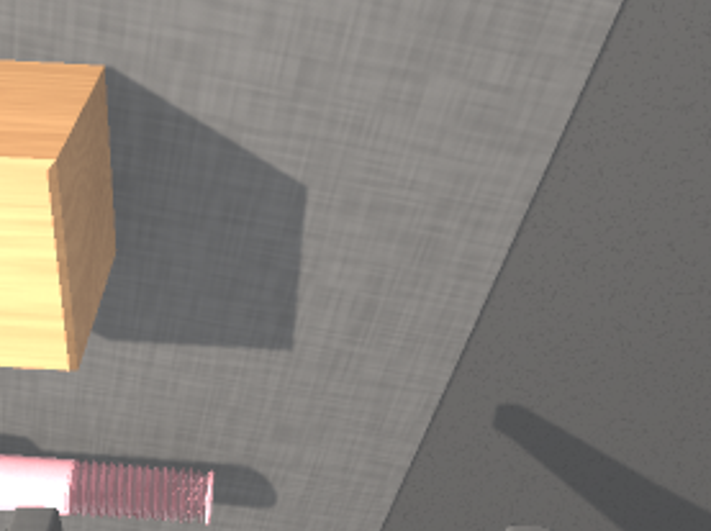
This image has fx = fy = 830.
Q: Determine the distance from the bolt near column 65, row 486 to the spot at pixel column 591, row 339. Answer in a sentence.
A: The real-world distance between the bolt near column 65, row 486 and the spot at pixel column 591, row 339 is approximately 14.9 cm.
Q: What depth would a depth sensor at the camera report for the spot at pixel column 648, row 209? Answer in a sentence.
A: Seen from the camera, the spot at pixel column 648, row 209 lies at a depth of 20.7 cm.
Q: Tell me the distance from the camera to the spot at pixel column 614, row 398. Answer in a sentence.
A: The distance between the lens and the spot at pixel column 614, row 398 is 24.1 cm.
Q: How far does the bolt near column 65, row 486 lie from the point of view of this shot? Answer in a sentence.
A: The distance between the camera and the bolt near column 65, row 486 comes out to 22.3 cm.
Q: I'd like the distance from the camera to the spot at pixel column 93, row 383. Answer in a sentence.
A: In camera coordinates, the spot at pixel column 93, row 383 has a depth of 22.5 cm.
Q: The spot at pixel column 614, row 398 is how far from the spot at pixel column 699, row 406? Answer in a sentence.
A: The distance separating the spot at pixel column 699, row 406 and the spot at pixel column 614, row 398 is roughly 2.4 cm.
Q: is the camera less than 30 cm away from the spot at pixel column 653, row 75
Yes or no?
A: Yes
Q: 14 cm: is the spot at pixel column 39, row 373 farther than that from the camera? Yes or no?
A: Yes
